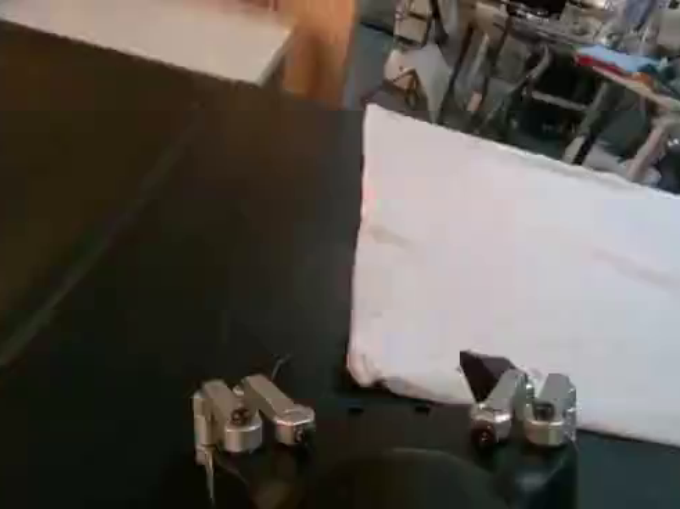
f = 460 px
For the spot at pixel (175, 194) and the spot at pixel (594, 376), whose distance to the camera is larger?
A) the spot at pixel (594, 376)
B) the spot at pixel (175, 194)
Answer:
B
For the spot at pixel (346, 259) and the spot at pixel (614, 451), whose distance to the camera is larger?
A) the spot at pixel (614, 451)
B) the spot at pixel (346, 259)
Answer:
B
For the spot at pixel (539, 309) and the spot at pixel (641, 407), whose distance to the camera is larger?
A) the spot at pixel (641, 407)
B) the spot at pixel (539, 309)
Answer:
B
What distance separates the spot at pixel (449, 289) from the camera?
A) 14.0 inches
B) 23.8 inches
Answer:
A
